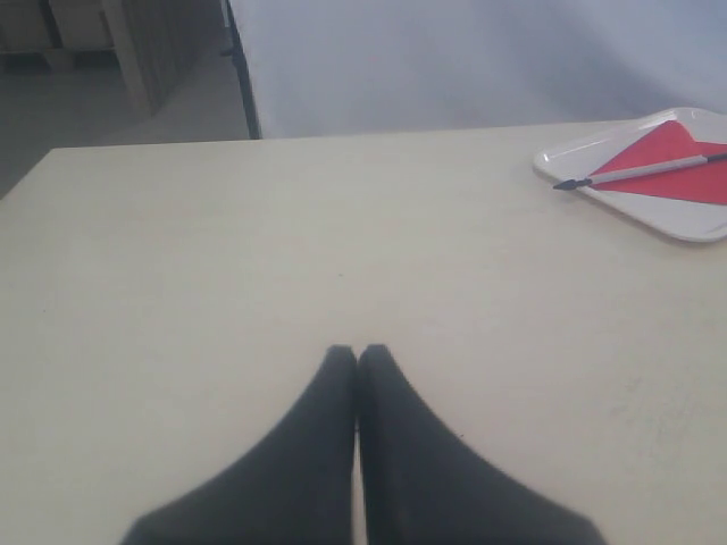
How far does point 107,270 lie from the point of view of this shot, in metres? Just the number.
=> 0.466
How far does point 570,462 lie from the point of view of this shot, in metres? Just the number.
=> 0.297
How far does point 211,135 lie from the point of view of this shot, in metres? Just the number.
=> 2.367
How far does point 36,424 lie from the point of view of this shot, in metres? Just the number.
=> 0.339
